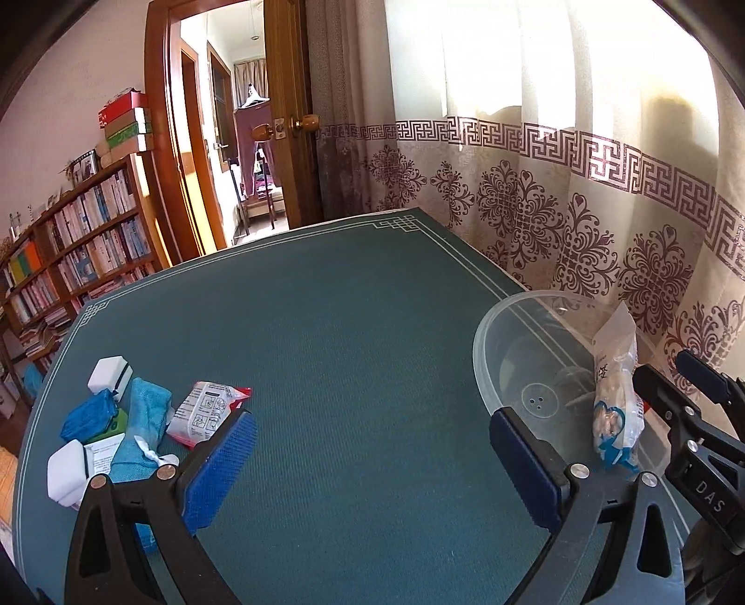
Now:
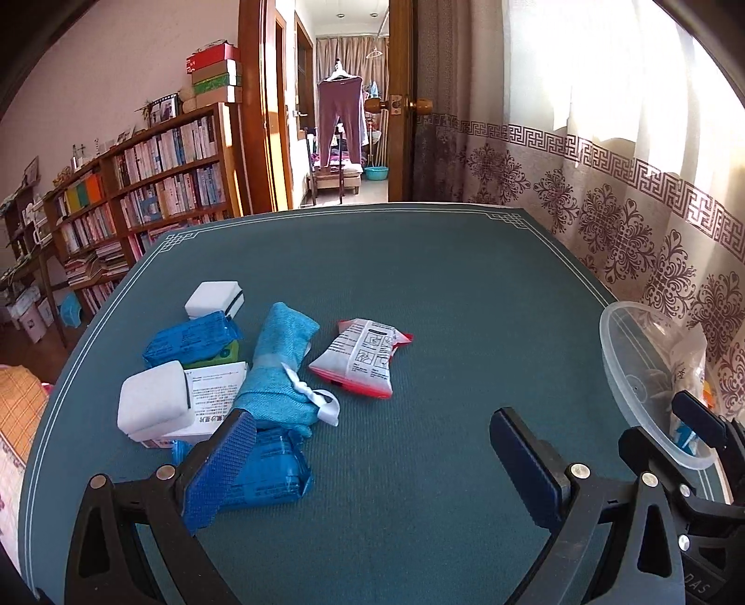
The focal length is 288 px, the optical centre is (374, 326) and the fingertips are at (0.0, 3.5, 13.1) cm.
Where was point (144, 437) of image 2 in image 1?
[68, 503]
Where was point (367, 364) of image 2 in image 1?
[200, 428]
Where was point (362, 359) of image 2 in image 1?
[197, 423]
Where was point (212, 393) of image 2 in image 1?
[104, 463]
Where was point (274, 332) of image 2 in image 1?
[134, 407]
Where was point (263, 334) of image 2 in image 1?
[130, 408]
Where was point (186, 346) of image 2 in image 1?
[83, 425]
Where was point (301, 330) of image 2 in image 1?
[155, 400]
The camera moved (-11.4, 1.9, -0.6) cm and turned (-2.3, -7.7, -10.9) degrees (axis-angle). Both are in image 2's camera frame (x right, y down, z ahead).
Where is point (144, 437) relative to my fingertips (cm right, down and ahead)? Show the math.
In image 1: (68, 503)
Lens distortion: too large to triangulate
Estimated depth ≈ 14.7 cm
Right of the camera ≈ -16.8 cm
Down from the camera ≈ 8.1 cm
Offset = (right, down, depth) − fingertips = (-16.8, 8.1, 14.7) − (0.0, 3.5, 13.1) = (-16.8, 4.6, 1.6) cm
Between the fingers? no
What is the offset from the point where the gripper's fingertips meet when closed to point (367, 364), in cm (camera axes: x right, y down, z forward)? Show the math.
In image 1: (200, 428)
Lens distortion: too large to triangulate
Estimated depth ≈ 20.6 cm
Right of the camera = (x − centre x) × depth / focal length = (367 − 374) × 20.6 / 288 = -0.5 cm
Down from the camera = (y − centre y) × depth / focal length = (364 − 326) × 20.6 / 288 = 2.7 cm
Offset = (right, down, depth) − fingertips = (-0.5, 2.7, 20.6) − (0.0, 3.5, 13.1) = (-0.5, -0.8, 7.5) cm
Between the fingers? no
